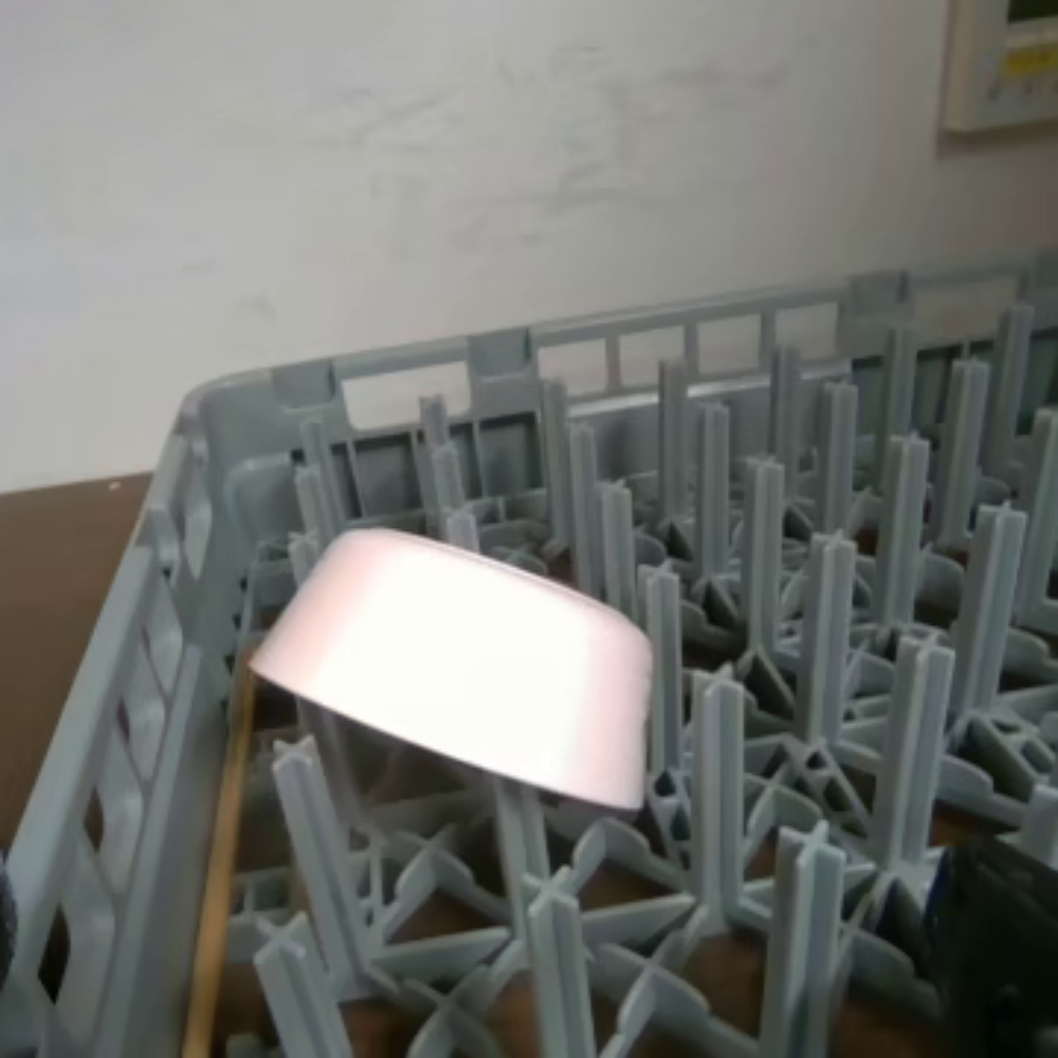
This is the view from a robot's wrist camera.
(1) In the real world, how long is the pale pink bowl?
Solution: 10.0 centimeters.
(2) What gripper opening do I need for the pale pink bowl?
Solution: 5.1 centimeters.
